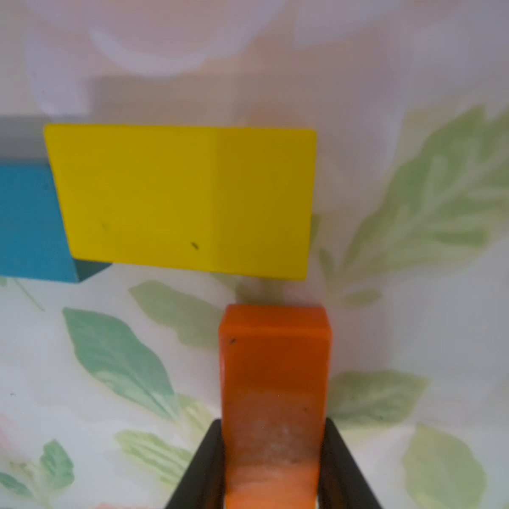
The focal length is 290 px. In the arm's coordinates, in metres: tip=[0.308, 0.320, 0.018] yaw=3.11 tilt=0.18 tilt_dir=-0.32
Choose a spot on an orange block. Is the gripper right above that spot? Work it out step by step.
Orange block: pixel (274, 374)
Where the gripper would land: (274, 422)
Offset right in the picture ≈ 0.001 m
Offset up in the picture ≈ 0.028 m
Picture right, in the arm's axes = (cos(yaw), sin(yaw)) = (cos(3.11), sin(3.11)) = (-1.000, 0.032)
Picture up, in the arm's axes = (-sin(yaw), cos(yaw)) = (-0.032, -1.000)
Move = offset right · picture right + offset up · picture up = 0.001 · (-1.000, 0.032) + 0.028 · (-0.032, -1.000) = (-0.002, -0.028) m
New position = tip + move = (0.308, 0.320) + (-0.002, -0.028) = (0.306, 0.292) m
Distance to move = √((-0.002)² + (-0.028)²) = 0.028 m
Lined up (within 0.02 m)? 0.028 ≥ 0.02, so no
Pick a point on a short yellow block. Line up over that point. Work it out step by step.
Short yellow block: pixel (184, 200)
Where the gripper would land: (274, 422)
Offset right in the picture ≈ -0.019 m
Offset up in the picture ≈ 0.070 m
Picture right, in the arm's axes = (cos(yaw), sin(yaw)) = (cos(3.11), sin(3.11)) = (-1.000, 0.032)
Picture up, in the arm's axes = (-sin(yaw), cos(yaw)) = (-0.032, -1.000)
Move = offset right · picture right + offset up · picture up = -0.019 · (-1.000, 0.032) + 0.070 · (-0.032, -1.000) = (0.017, -0.071) m
New position = tip + move = (0.308, 0.320) + (0.017, -0.071) = (0.325, 0.249) m
Distance to move = √(0.017² + (-0.071)²) = 0.073 m
Already lined up (within 0.02 m)? 0.073 ≥ 0.02, so no
